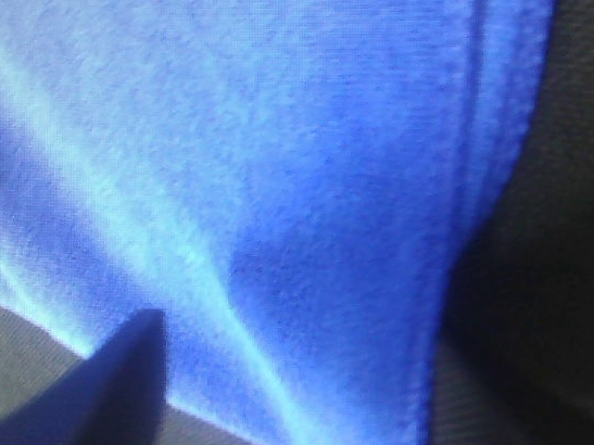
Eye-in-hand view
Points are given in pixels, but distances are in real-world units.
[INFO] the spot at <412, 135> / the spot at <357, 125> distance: 0.011 metres
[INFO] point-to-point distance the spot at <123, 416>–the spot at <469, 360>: 0.058 metres
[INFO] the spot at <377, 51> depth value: 0.103 metres
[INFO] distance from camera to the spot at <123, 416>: 0.091 metres
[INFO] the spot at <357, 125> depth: 0.107 metres
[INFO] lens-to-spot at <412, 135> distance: 0.103 metres
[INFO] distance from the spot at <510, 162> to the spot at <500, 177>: 0.003 metres
